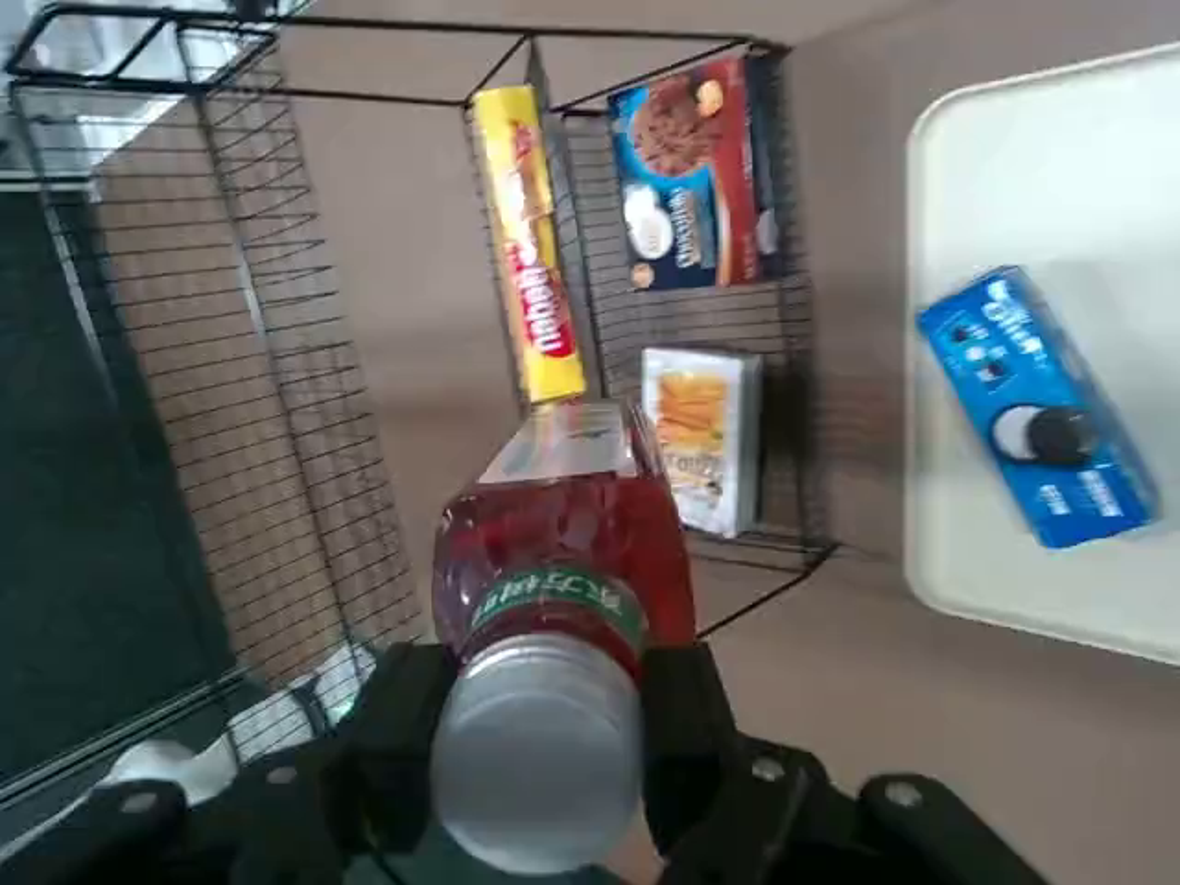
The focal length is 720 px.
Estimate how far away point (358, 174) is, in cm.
89.7
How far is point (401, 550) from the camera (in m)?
1.10
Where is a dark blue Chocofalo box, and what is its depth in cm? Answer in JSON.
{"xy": [1055, 437], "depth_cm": 43.5}
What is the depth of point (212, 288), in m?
1.26
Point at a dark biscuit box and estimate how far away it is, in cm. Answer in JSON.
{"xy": [690, 128], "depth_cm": 52.7}
